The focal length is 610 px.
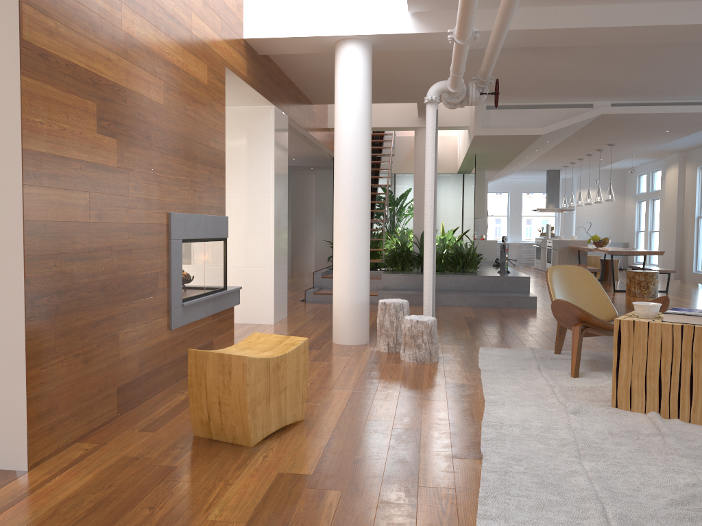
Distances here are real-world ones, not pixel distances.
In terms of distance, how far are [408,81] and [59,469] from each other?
18.5ft

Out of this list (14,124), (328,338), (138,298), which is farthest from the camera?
(328,338)

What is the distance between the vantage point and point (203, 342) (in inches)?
173

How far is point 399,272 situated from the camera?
9.02m

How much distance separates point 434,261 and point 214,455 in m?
3.16

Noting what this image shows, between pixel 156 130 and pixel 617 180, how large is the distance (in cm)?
1572

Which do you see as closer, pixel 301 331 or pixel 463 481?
pixel 463 481

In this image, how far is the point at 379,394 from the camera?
371 centimetres

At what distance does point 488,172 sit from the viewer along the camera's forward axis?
13.2 metres

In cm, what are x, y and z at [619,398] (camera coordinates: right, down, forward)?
(150, 76, 340)

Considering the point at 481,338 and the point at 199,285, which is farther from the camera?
the point at 481,338

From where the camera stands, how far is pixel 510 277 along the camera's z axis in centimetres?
857

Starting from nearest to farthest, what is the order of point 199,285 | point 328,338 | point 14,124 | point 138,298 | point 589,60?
point 14,124 → point 138,298 → point 199,285 → point 328,338 → point 589,60

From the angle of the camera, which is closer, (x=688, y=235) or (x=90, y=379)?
(x=90, y=379)

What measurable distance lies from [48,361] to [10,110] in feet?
3.43

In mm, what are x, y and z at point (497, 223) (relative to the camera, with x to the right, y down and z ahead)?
(4300, -1158, 17859)

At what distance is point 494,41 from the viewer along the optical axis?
4417 millimetres

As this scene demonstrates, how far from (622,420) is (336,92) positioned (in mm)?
3440

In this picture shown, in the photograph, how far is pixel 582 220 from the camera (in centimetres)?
1692

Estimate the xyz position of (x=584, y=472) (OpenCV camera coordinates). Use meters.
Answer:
(0.96, 0.86, 2.49)

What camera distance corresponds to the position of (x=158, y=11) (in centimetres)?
358

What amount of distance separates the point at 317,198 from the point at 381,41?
8.68m

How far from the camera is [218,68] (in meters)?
4.60
